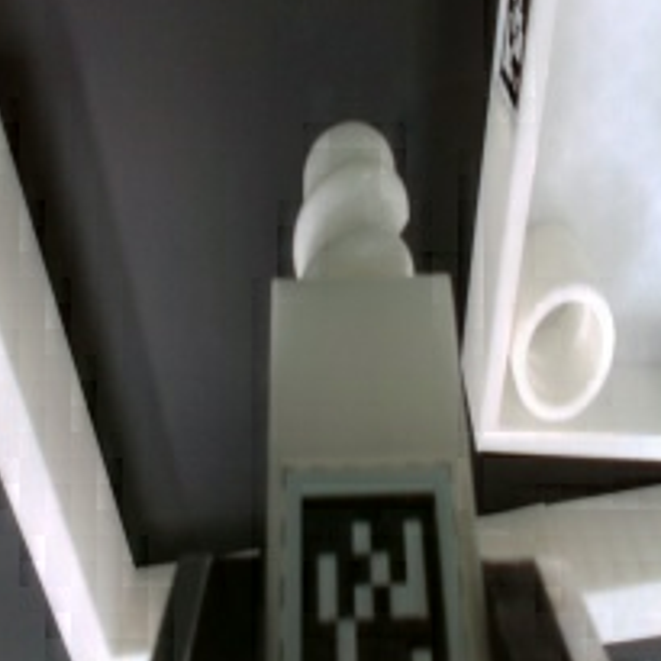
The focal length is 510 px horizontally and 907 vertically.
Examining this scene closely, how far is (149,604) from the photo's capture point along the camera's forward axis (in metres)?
0.250

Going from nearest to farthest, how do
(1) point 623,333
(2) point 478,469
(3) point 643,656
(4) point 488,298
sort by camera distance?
1. (4) point 488,298
2. (1) point 623,333
3. (2) point 478,469
4. (3) point 643,656

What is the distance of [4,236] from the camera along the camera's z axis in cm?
18.6

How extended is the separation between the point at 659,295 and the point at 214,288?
0.573 feet

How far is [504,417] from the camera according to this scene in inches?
7.30

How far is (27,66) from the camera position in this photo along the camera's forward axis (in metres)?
0.182

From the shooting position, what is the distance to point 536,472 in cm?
23.2

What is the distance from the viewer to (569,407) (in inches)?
7.10

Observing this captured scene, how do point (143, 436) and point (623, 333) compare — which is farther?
point (143, 436)

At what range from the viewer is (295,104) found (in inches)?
7.16

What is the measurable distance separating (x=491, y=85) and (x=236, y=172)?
93 mm

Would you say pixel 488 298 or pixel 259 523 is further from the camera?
pixel 259 523

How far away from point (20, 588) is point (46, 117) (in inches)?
6.26

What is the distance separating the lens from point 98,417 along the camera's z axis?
9.14 inches

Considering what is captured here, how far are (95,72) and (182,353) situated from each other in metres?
0.071

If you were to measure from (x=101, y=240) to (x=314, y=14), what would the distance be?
0.100 meters

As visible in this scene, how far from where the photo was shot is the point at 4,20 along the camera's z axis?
0.582 ft

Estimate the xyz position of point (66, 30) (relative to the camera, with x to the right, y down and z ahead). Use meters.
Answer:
(-0.092, -0.059, 0.177)

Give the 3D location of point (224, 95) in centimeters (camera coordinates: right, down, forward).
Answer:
(-3.8, -4.7, 18.2)

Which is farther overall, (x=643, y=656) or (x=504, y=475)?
(x=643, y=656)

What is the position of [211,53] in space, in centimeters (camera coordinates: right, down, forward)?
(-4.2, -5.4, 17.7)

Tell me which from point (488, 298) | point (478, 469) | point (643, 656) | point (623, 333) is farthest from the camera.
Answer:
point (643, 656)

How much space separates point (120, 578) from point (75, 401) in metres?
0.058
